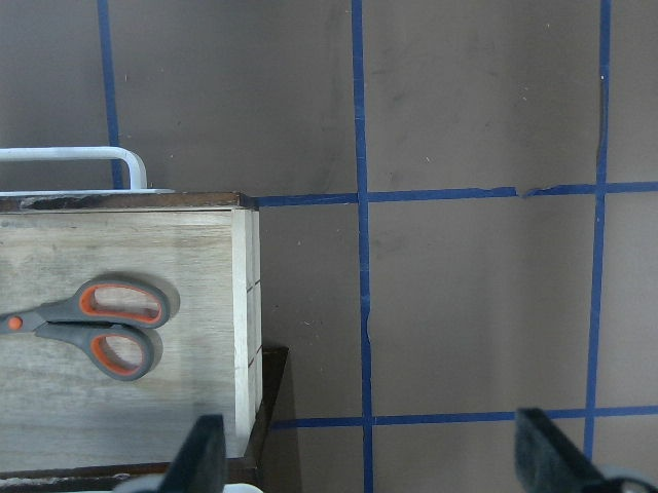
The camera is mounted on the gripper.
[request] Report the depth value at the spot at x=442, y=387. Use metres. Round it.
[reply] 0.51 metres
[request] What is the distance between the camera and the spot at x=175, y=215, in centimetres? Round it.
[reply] 33 centimetres
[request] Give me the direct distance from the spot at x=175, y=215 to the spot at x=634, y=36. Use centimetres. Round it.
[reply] 46 centimetres
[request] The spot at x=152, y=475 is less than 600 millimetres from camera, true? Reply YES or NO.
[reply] YES
